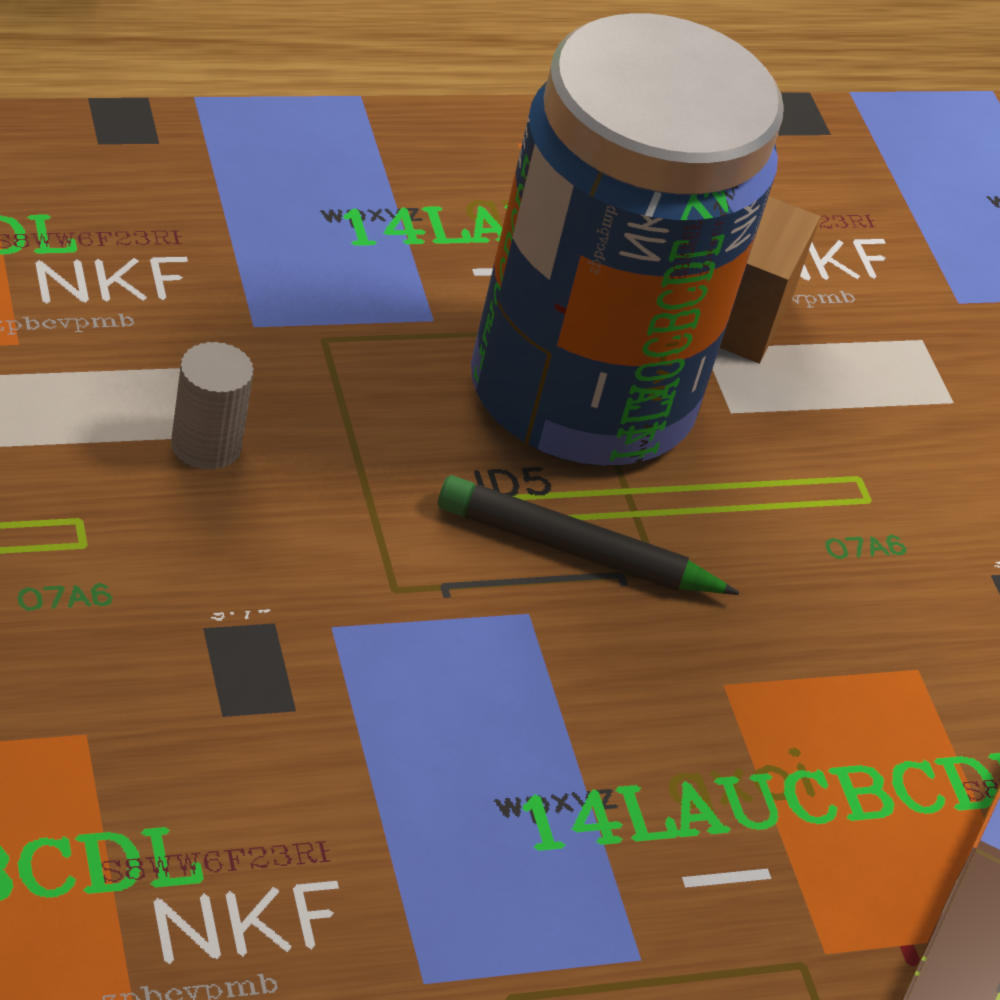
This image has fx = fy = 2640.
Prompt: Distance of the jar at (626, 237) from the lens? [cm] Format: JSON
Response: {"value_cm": 73.9}

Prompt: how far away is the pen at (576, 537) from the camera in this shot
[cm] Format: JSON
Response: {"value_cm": 77.5}

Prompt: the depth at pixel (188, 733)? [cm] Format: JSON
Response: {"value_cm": 71.0}

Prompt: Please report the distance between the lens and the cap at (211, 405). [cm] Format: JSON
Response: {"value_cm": 76.2}

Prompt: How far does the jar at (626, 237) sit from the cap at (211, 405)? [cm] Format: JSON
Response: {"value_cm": 12.9}

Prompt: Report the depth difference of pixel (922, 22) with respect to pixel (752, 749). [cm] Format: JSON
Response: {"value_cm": 148.1}

